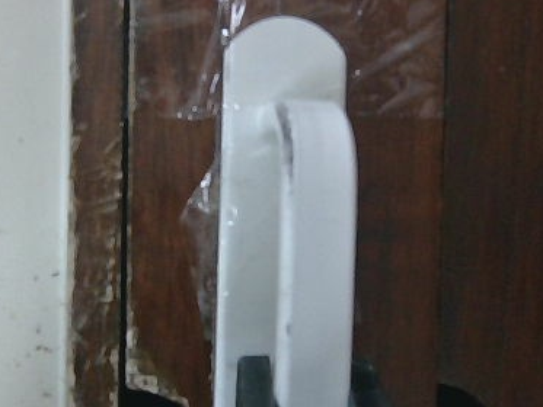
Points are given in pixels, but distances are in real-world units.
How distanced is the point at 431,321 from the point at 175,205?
74 mm

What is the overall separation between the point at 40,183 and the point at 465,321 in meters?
0.12

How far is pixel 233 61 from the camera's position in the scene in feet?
0.54

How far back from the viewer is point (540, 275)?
18.7 centimetres

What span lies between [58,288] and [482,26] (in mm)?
129

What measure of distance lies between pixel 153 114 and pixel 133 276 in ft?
0.13

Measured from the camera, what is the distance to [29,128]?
0.17m

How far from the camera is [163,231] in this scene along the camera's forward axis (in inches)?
6.53

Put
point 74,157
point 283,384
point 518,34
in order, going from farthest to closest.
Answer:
point 518,34 → point 74,157 → point 283,384

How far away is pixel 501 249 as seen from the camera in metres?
0.18

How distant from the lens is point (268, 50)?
166mm

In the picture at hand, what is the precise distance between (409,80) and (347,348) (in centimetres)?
7.6

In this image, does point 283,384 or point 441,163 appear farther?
point 441,163

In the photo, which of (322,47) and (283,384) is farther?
(322,47)

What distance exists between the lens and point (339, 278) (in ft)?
0.45

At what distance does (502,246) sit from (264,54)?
0.08 metres

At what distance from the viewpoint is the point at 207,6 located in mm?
167

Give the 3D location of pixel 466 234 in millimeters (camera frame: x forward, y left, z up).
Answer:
(182, -52, -8)

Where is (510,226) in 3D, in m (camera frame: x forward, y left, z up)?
(0.185, -0.064, -0.006)

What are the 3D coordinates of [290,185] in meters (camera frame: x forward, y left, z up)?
(0.138, -0.004, 0.004)

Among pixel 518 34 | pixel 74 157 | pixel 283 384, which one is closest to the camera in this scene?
pixel 283 384

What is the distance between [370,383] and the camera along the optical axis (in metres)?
0.14
